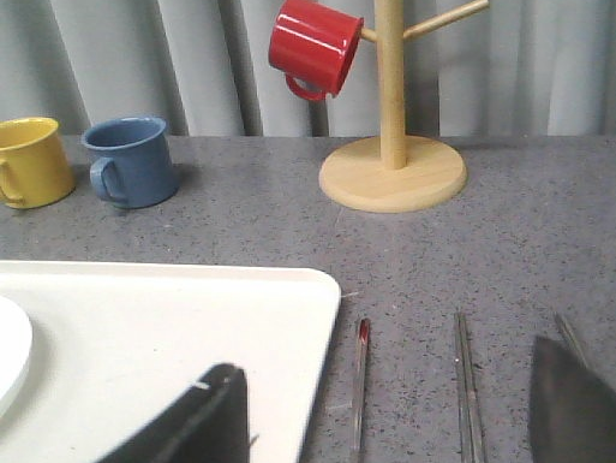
Does the tray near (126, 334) sit on the left-hand side of the gripper in this picture? yep
How far to go forward till I'm level with the tray? (Unit: centimetres) Leave out the unit. 26.9
